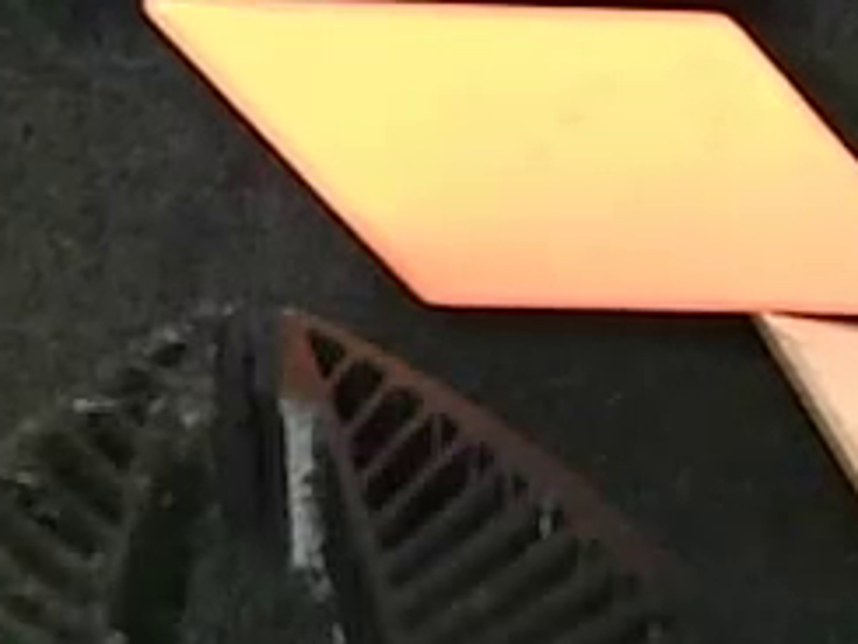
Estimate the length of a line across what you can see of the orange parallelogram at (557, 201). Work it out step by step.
True span ≈ 2.6 cm
Edge pixels: (554, 310), (565, 9)
Span in pixels = √((565 − 554)² + (310 − 9)²) = 301 px
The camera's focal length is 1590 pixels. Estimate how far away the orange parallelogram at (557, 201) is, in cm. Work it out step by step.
Depth = focal length × true span ÷ span in pixels = 1590 × 2.6 ÷ 301 = 13.7 cm
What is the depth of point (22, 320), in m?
0.143
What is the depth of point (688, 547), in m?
0.150
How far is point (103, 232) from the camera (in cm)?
14.2
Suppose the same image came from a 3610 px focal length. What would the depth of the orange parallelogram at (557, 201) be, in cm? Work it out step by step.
Depth = focal length × true span ÷ span in pixels = 3610 × 2.6 ÷ 301 = 31.2 cm
